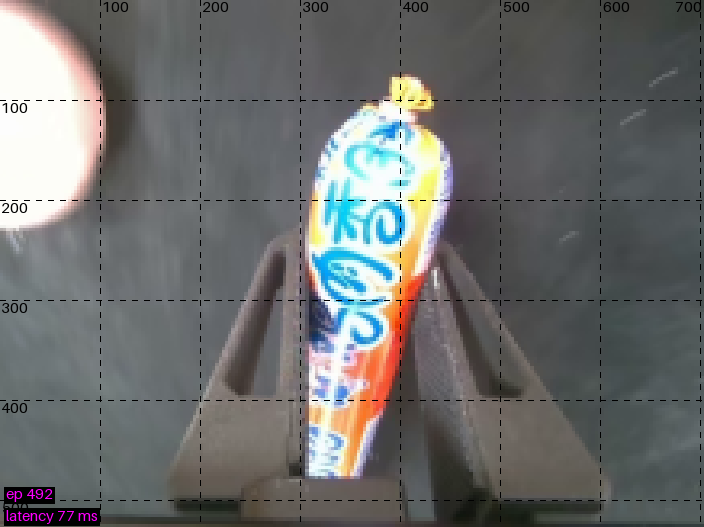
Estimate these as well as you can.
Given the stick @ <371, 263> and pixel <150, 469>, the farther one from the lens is pixel <150, 469>.
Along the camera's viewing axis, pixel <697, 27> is 16.1 centimeters out.
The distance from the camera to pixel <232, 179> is 18.3 centimeters.
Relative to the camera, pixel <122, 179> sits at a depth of 18.4 centimeters.
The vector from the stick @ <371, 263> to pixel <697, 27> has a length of 14.7 centimeters.
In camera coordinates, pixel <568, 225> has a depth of 18.7 centimeters.
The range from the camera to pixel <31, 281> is 20.3 centimeters.
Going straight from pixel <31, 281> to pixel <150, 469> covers 11.4 centimeters.
